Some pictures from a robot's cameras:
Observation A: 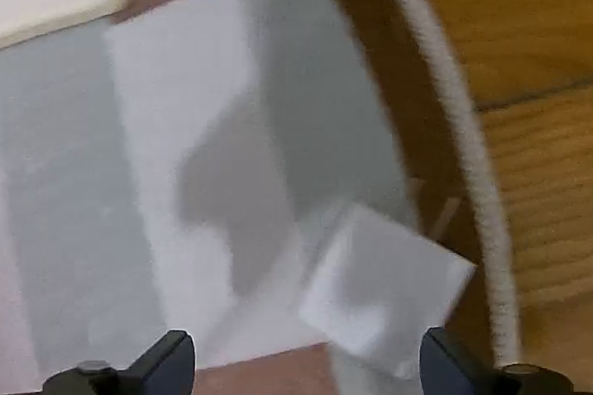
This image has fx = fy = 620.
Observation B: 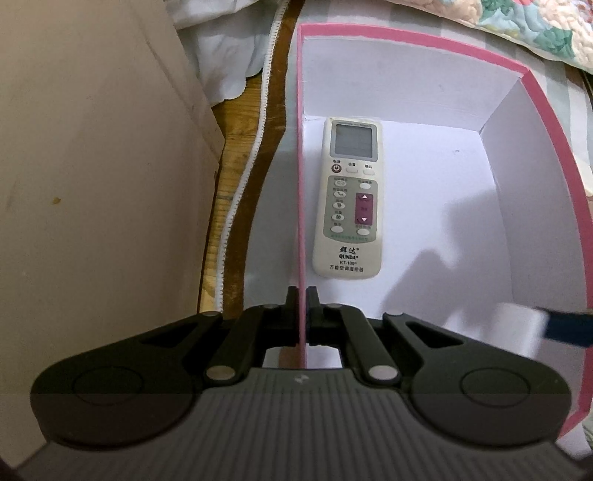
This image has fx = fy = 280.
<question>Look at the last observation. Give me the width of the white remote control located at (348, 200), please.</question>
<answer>51 mm</answer>
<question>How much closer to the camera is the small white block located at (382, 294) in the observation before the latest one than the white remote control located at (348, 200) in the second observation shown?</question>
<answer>33 mm</answer>
